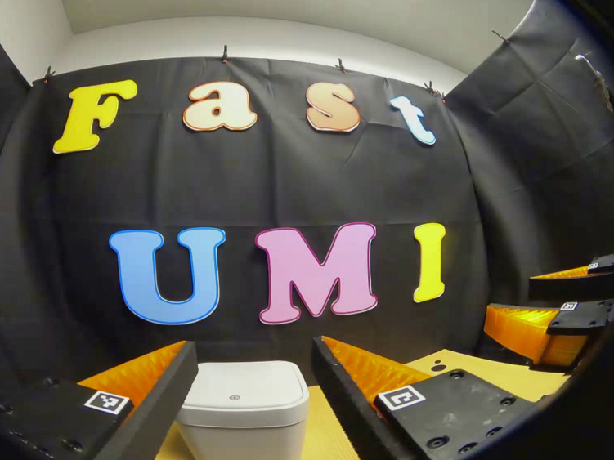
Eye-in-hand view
Input: What is the depth value of the surface at (x=392, y=289)?
Output: 79.6 cm.
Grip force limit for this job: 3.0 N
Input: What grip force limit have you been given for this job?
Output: 3.0 N
Input: What is the distance between the black cloth wall at (x=261, y=182) and the surface at (x=352, y=196), measured point to point?
Output: 28.5 cm.
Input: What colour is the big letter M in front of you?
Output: The letter M is pink.
Input: Find the depth of the black cloth wall at (x=261, y=182).
Output: 72.6 cm.
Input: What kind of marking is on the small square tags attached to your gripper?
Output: Black-and-white square marker pattern
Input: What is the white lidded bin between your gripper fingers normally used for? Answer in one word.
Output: Rubbish
